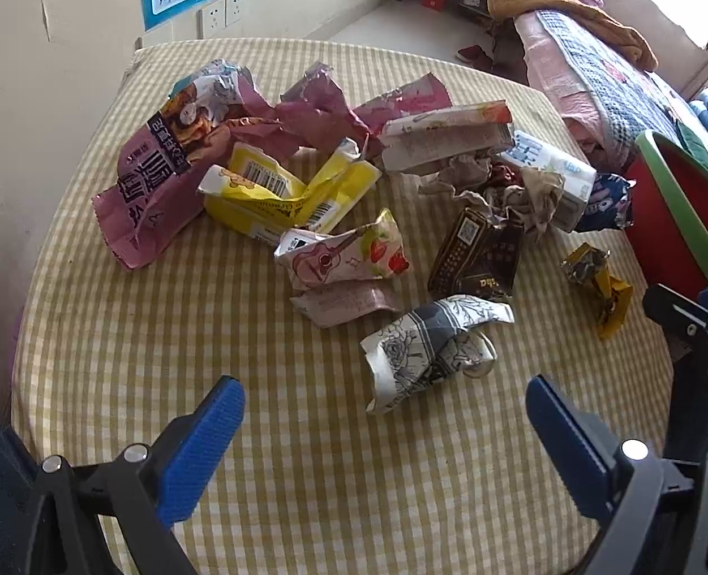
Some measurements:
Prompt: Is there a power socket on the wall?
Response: Yes, near the top left.

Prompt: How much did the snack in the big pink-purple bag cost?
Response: The photo can't tell.

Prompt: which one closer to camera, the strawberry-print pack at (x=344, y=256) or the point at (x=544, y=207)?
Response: The strawberry-print pack at (x=344, y=256), by the look of it.

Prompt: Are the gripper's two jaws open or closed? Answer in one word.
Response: Open

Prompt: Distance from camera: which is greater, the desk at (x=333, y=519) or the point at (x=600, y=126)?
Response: Probably the point at (x=600, y=126).

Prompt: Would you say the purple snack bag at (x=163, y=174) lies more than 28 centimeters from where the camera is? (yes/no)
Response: No.

